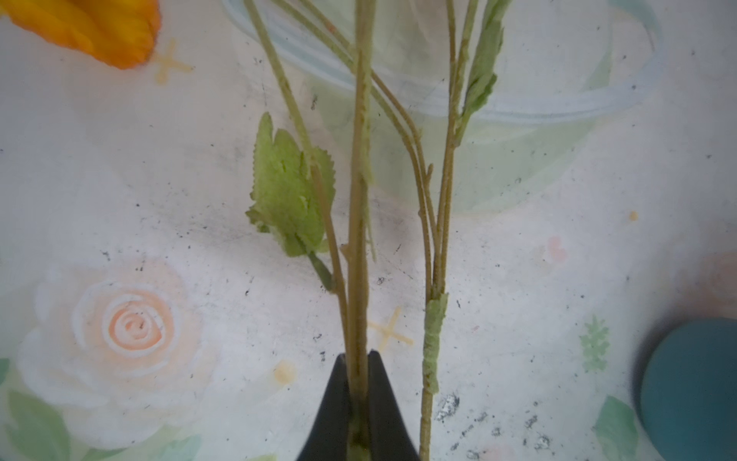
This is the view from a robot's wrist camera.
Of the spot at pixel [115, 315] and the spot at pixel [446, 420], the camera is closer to the spot at pixel [115, 315].
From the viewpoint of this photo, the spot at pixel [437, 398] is 16 cm away.
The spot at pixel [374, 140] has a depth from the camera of 15 cm.
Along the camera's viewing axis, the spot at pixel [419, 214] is 15 cm out.
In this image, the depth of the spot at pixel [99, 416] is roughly 14 cm.
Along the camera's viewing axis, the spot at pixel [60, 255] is 13 cm out.
